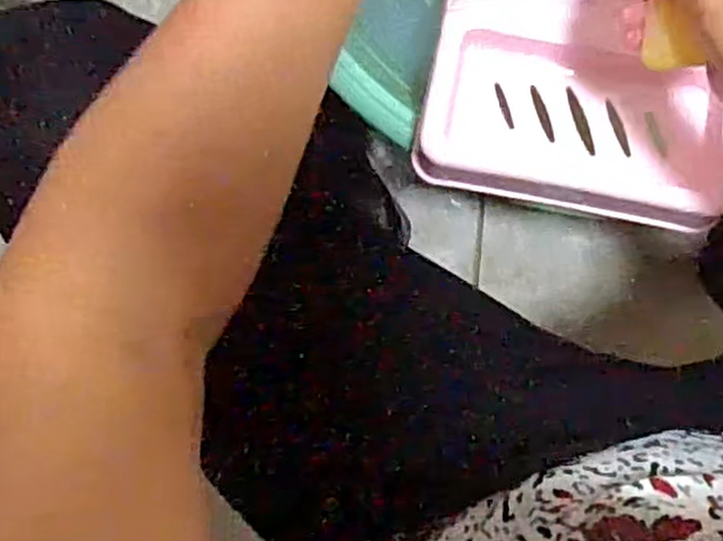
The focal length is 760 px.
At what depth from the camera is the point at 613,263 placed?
78.6cm

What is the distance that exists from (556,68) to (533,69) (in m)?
0.018

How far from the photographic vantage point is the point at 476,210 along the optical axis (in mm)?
798

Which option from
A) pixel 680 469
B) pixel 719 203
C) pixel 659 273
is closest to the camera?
pixel 680 469

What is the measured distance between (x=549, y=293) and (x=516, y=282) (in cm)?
3.8

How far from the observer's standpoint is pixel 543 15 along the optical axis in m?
0.557

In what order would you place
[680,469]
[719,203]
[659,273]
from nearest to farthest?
[680,469]
[719,203]
[659,273]

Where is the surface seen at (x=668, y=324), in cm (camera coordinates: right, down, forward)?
(32.4, 5.6, 77.1)

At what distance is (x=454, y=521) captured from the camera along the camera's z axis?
1.336ft

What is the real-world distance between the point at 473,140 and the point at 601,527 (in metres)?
0.288

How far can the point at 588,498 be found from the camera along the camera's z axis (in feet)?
1.254

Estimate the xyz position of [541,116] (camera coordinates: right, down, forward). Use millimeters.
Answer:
(139, -117, 559)

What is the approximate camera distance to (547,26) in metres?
0.557

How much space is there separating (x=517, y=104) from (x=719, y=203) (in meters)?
0.165

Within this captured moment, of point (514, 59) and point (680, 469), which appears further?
point (514, 59)

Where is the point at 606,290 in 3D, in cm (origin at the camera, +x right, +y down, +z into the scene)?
(26.5, 2.1, 79.3)

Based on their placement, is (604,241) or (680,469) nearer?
(680,469)

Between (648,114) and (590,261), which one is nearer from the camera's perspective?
(648,114)

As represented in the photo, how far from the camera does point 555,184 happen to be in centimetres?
55.1

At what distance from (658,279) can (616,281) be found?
4.3 cm

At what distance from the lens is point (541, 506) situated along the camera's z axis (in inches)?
15.26

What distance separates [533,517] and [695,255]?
0.472 meters

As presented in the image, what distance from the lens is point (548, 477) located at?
404 millimetres
